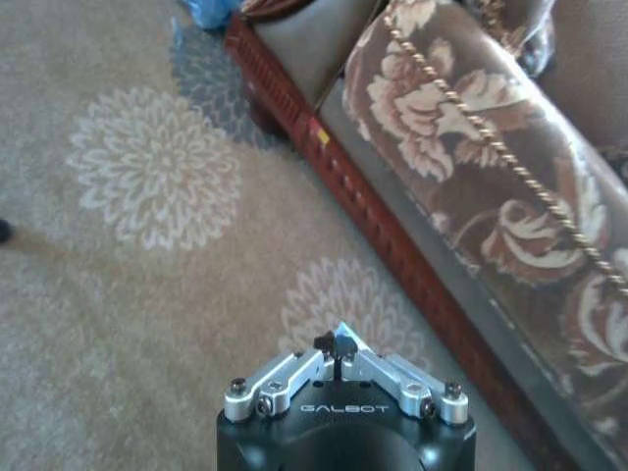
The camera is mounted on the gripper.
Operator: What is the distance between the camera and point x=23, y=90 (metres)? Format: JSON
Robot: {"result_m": 0.578}
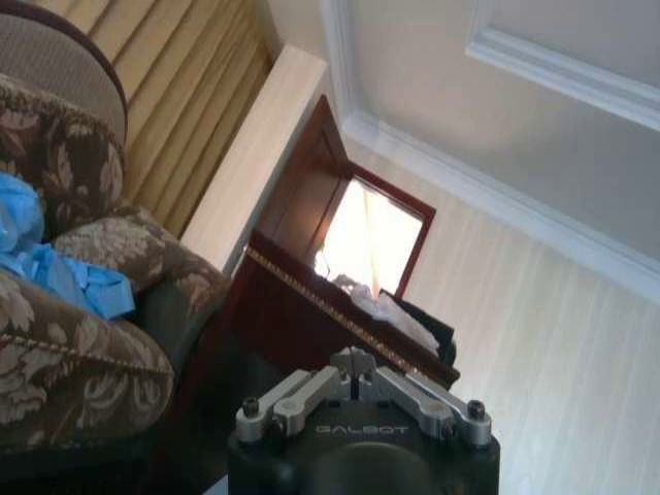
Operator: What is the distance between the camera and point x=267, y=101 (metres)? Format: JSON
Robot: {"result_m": 2.870}
